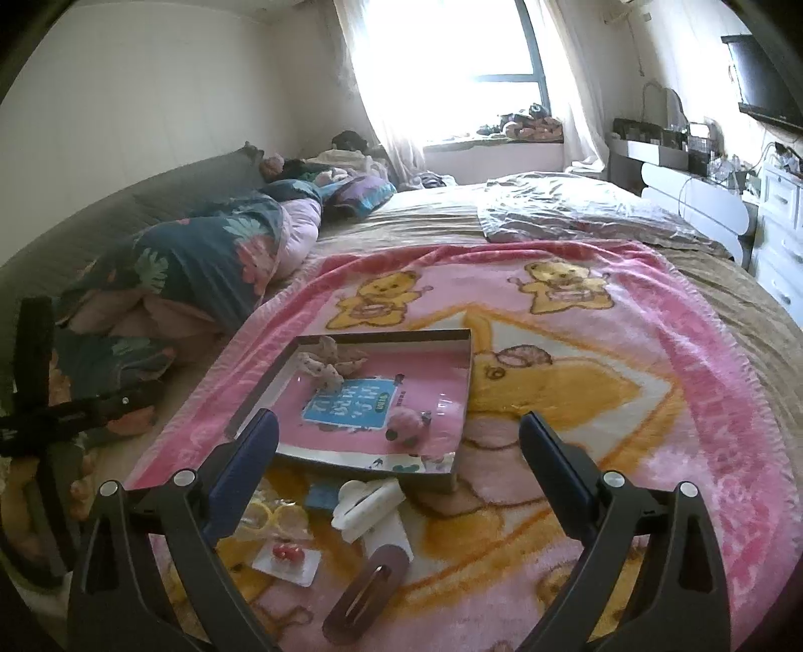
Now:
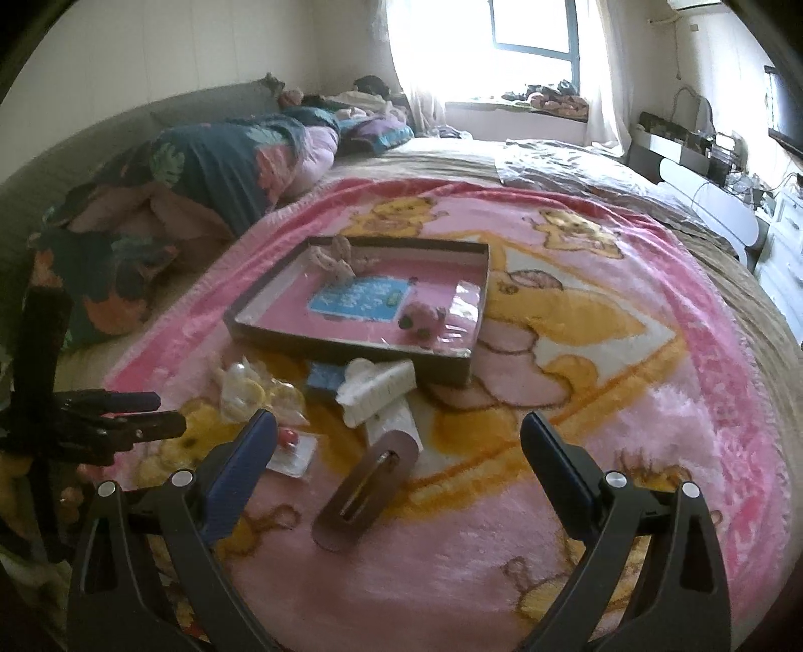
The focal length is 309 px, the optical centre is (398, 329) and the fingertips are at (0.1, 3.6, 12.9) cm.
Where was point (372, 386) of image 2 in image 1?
[362, 510]
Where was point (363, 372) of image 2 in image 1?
[354, 494]
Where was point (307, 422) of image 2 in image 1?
[311, 537]
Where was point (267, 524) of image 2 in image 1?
[286, 622]
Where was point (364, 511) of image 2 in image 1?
[363, 615]
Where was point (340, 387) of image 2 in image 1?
[335, 509]
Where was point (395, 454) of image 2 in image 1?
[388, 567]
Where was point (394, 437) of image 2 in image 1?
[387, 551]
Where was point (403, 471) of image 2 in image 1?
[397, 579]
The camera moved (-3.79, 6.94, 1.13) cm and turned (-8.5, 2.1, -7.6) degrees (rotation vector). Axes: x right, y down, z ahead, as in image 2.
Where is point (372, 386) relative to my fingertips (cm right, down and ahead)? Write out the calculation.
In image 1: (362, 510)
Lens distortion: too large to triangulate
Depth ≈ 24.2 cm
Right of the camera = (x - centre x) × depth / focal length = (372 - 398) × 24.2 / 309 = -2.0 cm
Down from the camera = (y - centre y) × depth / focal length = (386 - 329) × 24.2 / 309 = 4.5 cm
From the fingertips = (right, down, depth) - fingertips = (-2.0, 4.5, 24.2) - (0.1, 3.6, 12.9) = (-2.1, 0.9, 11.3) cm
Is that point where the fingertips would close? no
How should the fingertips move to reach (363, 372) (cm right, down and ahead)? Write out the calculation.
In image 1: (354, 494)
Lens distortion: too large to triangulate
Depth ≈ 26.2 cm
Right of the camera = (x - centre x) × depth / focal length = (363 - 398) × 26.2 / 309 = -3.0 cm
Down from the camera = (y - centre y) × depth / focal length = (372 - 329) × 26.2 / 309 = 3.6 cm
From the fingertips = (right, down, depth) - fingertips = (-3.0, 3.6, 26.2) - (0.1, 3.6, 12.9) = (-3.1, 0.0, 13.3) cm
Is that point where the fingertips would close? no
